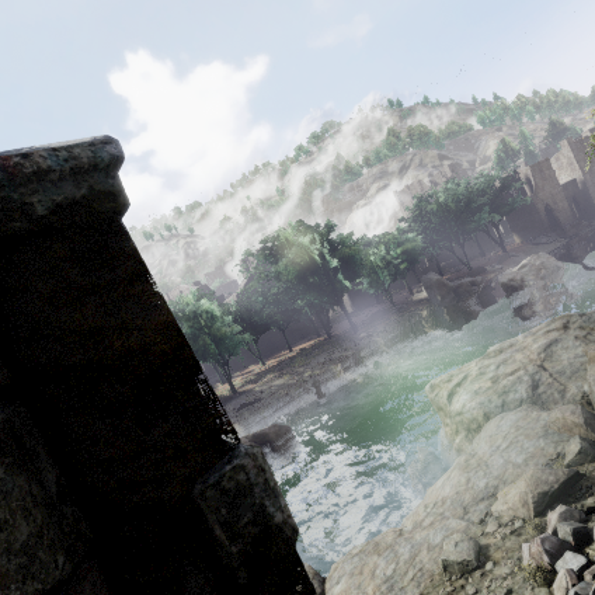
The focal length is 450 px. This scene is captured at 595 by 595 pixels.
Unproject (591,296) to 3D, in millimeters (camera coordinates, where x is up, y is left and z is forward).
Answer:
(62, -22016, 32009)

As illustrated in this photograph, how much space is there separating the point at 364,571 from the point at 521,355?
31.1 feet

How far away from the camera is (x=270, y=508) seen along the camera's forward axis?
83.8 inches

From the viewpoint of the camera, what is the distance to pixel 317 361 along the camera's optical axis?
39.3 meters

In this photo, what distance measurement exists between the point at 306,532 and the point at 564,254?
4873 centimetres

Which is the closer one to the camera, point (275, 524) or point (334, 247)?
point (275, 524)

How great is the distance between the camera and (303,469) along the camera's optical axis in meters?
21.6

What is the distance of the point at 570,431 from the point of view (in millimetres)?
10481

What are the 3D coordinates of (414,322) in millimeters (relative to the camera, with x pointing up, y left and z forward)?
(-2347, -11550, 43066)

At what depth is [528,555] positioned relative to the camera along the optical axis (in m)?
7.34

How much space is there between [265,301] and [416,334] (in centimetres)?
1472

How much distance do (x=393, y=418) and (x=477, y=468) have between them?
44.6 ft

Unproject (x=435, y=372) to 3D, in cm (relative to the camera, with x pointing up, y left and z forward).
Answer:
(-492, -921, 2922)

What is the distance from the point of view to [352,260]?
1747 inches

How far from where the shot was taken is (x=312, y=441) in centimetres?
2401

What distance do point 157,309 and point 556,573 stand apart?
25.7 ft

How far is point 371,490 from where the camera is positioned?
58.7 ft

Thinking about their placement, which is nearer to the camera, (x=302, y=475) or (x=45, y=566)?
(x=45, y=566)

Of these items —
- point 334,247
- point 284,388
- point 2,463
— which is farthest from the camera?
point 334,247

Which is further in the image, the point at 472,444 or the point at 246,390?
the point at 246,390

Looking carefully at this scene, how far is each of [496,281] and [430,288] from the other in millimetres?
9264

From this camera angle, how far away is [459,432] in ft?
50.9

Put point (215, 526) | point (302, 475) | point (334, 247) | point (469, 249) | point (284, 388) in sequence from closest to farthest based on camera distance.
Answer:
point (215, 526), point (302, 475), point (284, 388), point (334, 247), point (469, 249)
